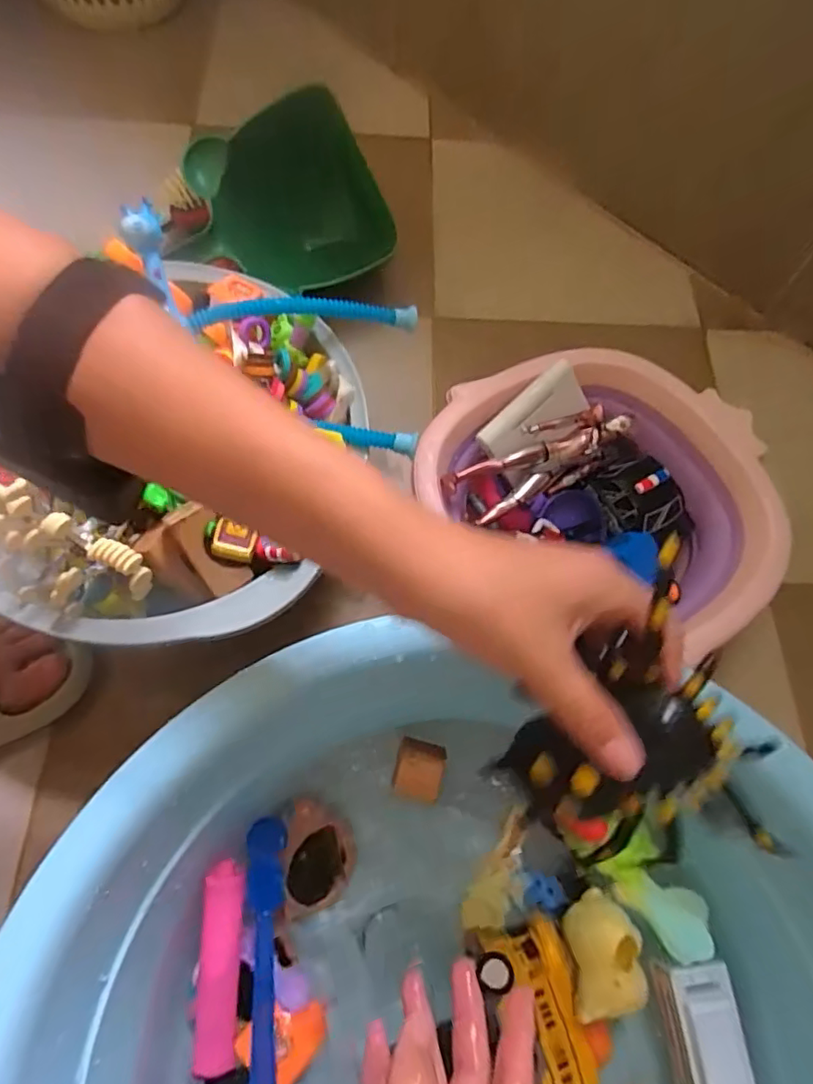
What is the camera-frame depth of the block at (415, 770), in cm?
39.1
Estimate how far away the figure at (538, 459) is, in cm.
47.2
